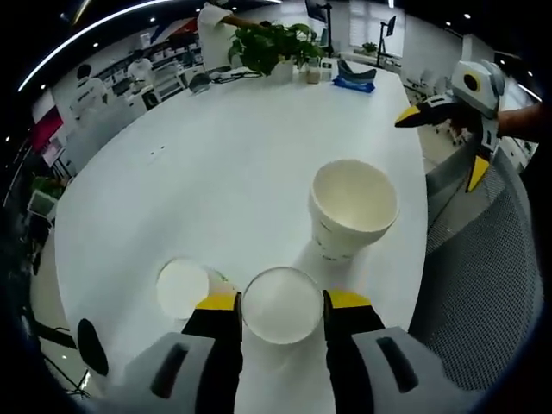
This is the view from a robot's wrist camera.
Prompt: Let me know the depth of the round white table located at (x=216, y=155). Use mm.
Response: I'd say 343 millimetres.

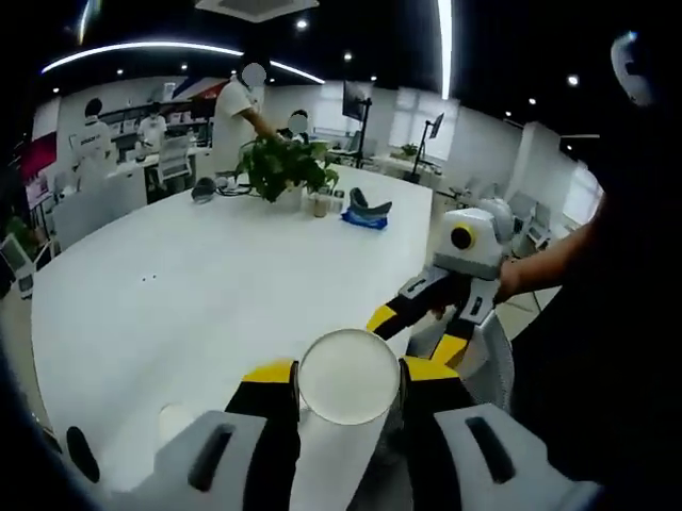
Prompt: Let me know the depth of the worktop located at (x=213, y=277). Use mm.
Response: I'd say 474 millimetres.

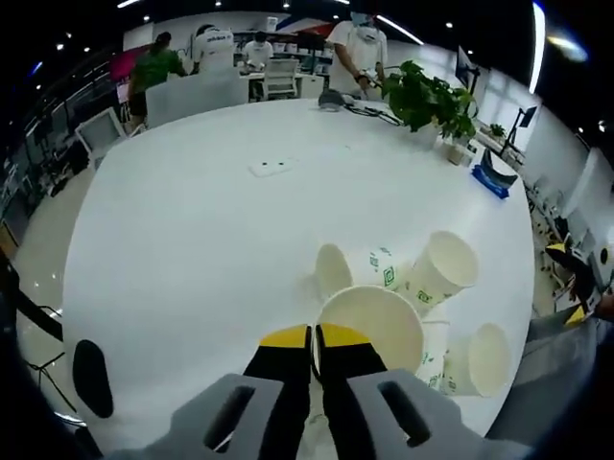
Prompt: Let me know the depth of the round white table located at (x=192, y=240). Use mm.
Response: I'd say 246 millimetres.

